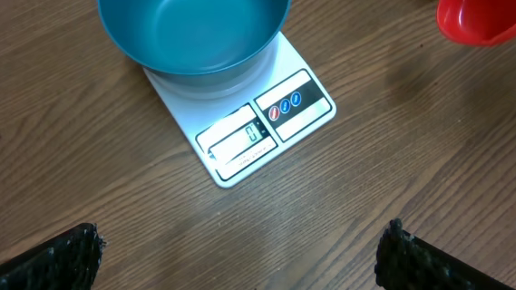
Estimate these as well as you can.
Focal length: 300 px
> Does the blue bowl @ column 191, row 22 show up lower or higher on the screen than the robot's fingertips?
higher
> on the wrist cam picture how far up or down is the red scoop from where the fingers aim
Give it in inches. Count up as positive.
+2.5
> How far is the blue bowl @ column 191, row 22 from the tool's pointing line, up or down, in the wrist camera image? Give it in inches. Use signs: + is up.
+1.7
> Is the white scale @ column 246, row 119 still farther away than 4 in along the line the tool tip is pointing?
yes
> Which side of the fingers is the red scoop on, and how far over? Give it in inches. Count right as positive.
+7.5
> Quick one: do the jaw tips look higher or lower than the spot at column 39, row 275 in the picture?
higher
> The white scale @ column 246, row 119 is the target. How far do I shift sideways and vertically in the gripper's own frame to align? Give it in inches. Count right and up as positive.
(+0.1, -1.8)
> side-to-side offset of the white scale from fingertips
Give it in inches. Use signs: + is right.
+0.1
